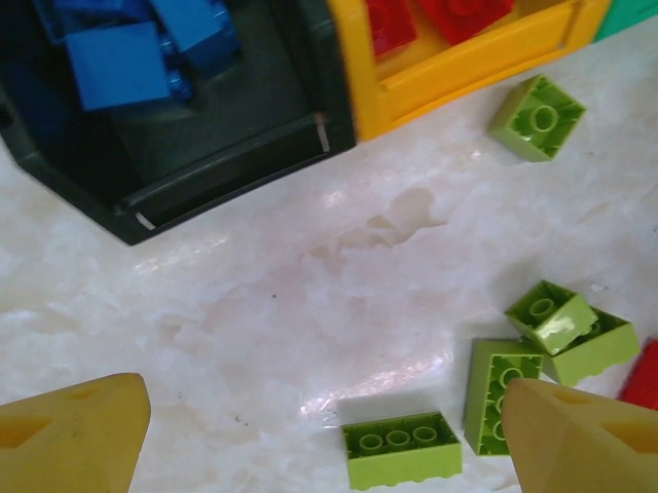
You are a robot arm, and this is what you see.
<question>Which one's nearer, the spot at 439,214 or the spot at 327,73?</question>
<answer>The spot at 327,73.</answer>
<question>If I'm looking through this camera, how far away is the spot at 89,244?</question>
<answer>Approx. 8.6 inches.</answer>
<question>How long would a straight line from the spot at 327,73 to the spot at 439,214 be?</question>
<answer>Approx. 4.4 inches.</answer>
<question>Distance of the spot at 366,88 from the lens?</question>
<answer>Approx. 6.5 inches.</answer>
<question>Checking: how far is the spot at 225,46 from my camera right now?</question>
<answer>Approx. 7.0 inches.</answer>
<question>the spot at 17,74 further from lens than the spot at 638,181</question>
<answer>Nope.</answer>
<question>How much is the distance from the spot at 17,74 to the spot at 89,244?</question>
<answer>Approx. 3.9 inches.</answer>
